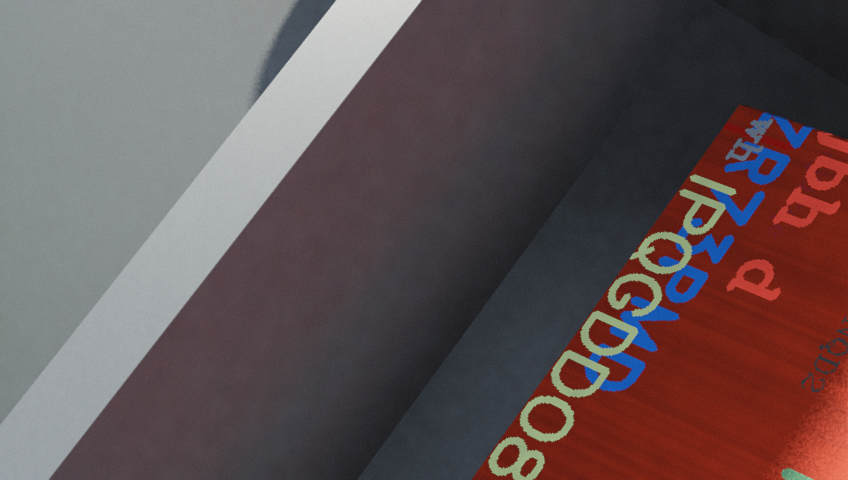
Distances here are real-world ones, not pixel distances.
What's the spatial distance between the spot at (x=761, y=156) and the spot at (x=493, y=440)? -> 9.3 cm
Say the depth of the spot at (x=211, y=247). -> 24.9 cm
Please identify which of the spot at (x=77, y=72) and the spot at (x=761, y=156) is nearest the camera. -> the spot at (x=761, y=156)
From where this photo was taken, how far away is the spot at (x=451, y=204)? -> 36.1 cm
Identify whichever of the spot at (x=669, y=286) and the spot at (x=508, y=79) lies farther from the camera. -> the spot at (x=669, y=286)
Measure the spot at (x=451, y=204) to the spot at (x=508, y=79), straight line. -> 3.1 cm
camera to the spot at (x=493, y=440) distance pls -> 46.3 cm
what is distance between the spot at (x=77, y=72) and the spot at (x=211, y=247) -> 25.3 cm
